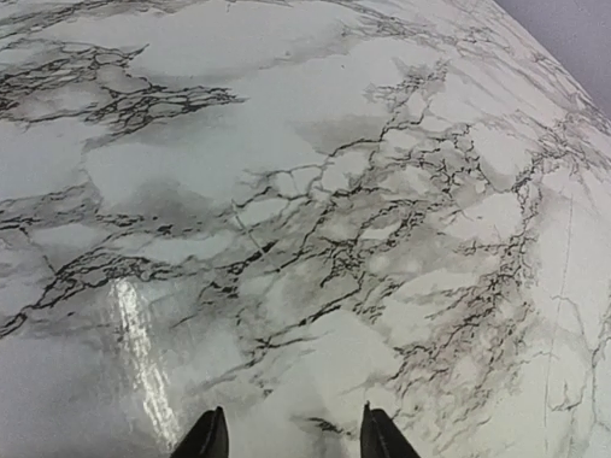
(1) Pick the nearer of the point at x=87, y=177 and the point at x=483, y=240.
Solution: the point at x=87, y=177
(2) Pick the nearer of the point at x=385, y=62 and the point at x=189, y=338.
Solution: the point at x=189, y=338
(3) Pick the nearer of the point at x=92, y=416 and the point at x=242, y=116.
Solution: the point at x=92, y=416
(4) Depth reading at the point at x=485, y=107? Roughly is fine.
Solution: 27 cm
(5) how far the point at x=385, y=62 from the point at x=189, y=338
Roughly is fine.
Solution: 21 cm
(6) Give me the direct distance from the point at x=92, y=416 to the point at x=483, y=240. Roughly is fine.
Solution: 17 cm
